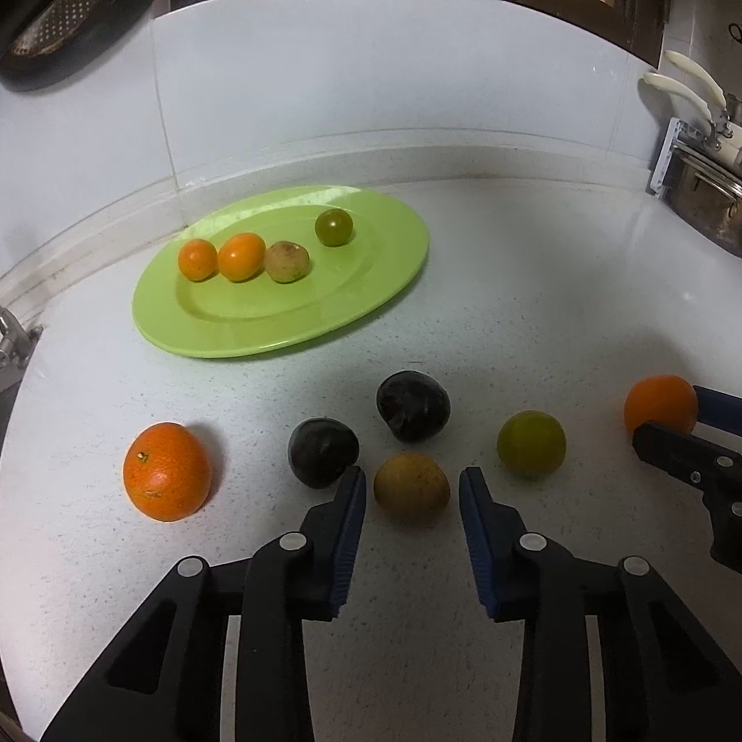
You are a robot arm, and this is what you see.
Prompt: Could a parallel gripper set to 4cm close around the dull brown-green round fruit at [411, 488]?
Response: yes

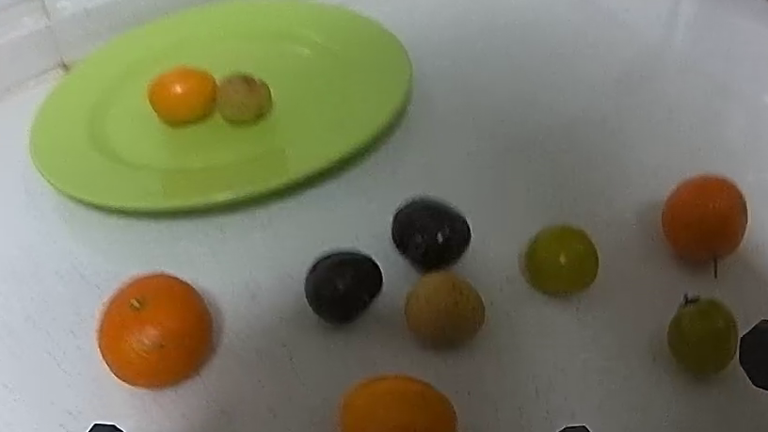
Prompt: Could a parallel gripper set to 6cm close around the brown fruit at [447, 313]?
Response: yes

